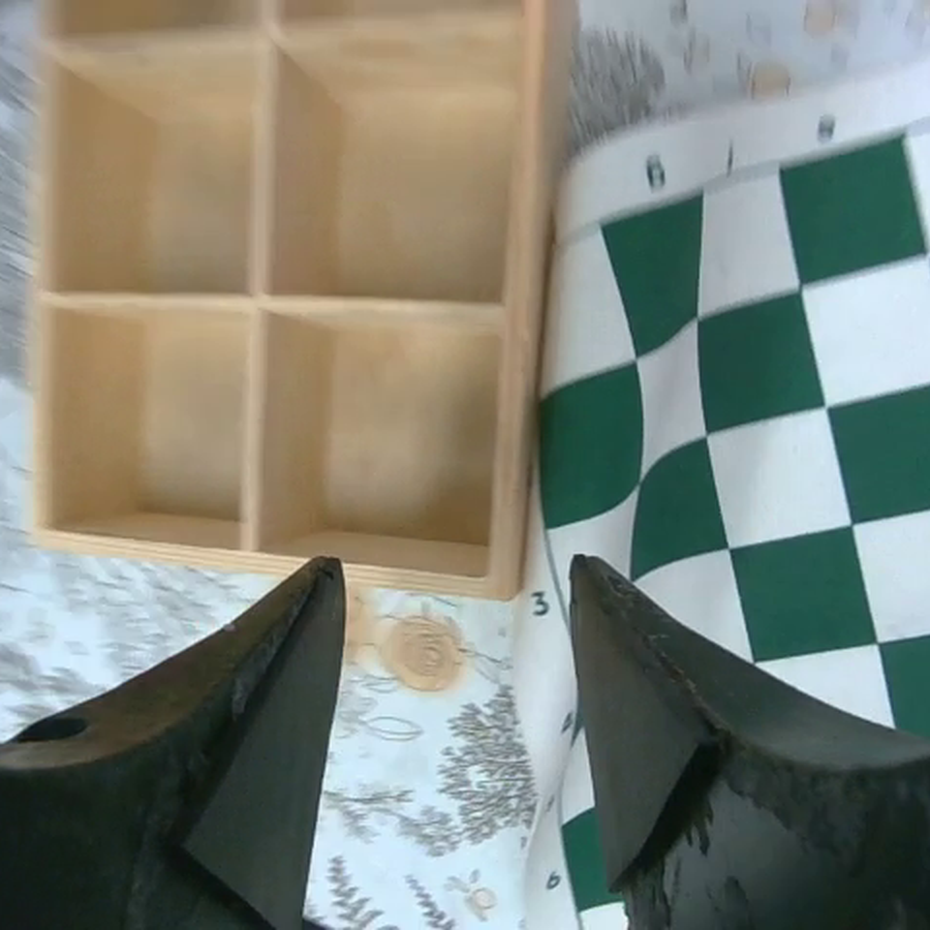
* **forward distance from the gripper tips along the gripper's pointing direction to the wooden box at x=299, y=150:** 15.8 cm
* **the wooden box at x=299, y=150 side-to-side offset from the jaws:** 4.8 cm to the left
